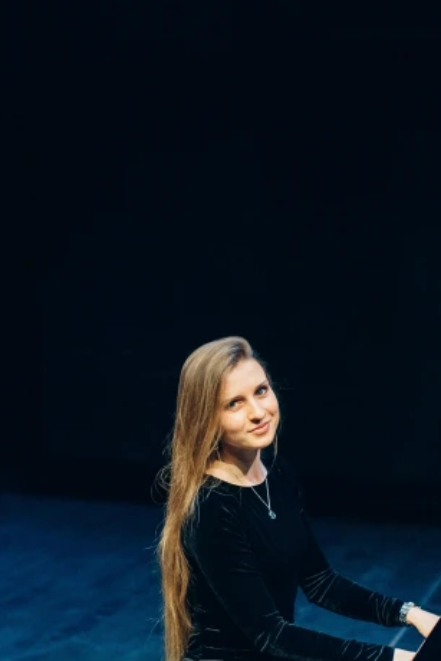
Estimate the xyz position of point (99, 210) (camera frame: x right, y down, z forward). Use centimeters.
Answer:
(-74, -73, 643)

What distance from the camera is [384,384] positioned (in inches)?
233

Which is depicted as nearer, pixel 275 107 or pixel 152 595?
pixel 152 595

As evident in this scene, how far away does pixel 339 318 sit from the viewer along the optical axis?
5.96 m

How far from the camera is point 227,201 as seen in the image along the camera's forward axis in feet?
20.1

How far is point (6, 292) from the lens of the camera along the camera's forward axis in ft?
25.9

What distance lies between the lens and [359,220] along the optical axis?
232 inches

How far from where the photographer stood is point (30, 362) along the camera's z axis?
7575 millimetres

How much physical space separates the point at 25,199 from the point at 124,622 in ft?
10.5

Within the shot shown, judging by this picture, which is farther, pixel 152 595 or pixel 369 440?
pixel 369 440

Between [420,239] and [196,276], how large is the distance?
1.35 metres

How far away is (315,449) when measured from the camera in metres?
6.07

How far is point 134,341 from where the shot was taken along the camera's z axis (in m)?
6.40

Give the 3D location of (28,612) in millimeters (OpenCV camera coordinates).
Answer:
(-853, 1248, 4507)

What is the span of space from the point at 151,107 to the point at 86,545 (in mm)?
2607

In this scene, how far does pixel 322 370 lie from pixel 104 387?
4.64 feet

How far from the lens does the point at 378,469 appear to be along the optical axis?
235 inches

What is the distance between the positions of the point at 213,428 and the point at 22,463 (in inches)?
223

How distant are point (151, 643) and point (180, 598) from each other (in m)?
2.10

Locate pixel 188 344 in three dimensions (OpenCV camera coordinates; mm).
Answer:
(-191, 85, 6278)
